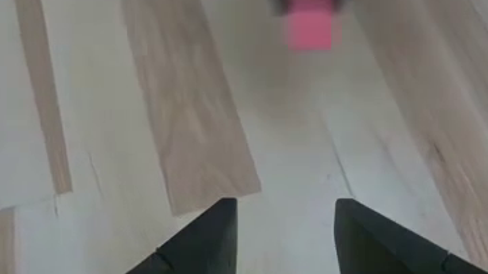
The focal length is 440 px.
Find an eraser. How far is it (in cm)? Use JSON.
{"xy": [308, 8], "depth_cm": 18.0}
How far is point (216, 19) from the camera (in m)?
0.26
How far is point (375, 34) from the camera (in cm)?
26.1
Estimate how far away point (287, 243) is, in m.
0.21
